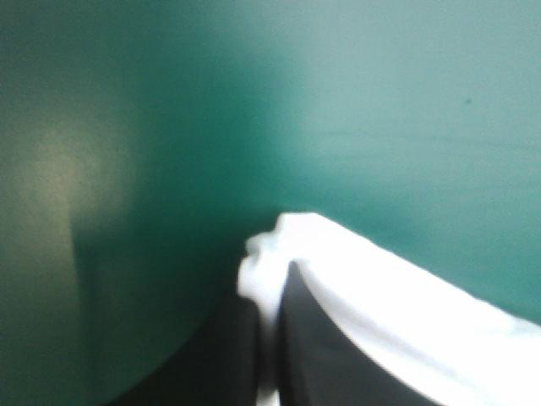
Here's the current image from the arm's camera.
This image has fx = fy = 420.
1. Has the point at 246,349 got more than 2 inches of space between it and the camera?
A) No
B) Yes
B)
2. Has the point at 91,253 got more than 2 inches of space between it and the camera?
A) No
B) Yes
B)
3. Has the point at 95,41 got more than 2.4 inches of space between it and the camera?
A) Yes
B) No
A)
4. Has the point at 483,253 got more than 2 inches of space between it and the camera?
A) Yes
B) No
A)
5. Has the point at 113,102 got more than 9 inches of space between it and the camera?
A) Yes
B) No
B)
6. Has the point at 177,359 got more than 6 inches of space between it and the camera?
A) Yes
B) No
B)
